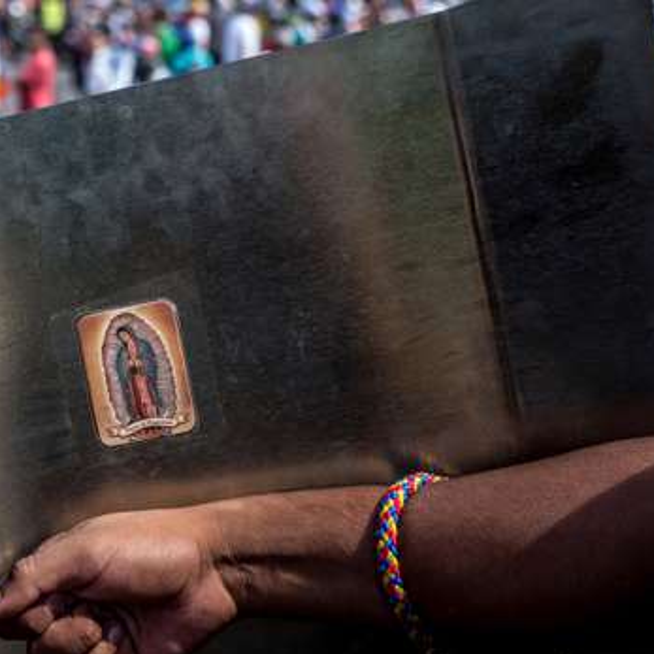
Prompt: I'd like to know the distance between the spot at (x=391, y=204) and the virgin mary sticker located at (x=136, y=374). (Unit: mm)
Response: about 159 millimeters

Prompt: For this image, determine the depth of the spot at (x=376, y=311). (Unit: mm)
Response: about 905 millimeters

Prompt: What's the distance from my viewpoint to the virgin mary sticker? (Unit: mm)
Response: about 924 millimeters

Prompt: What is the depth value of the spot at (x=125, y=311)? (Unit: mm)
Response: about 915 millimeters

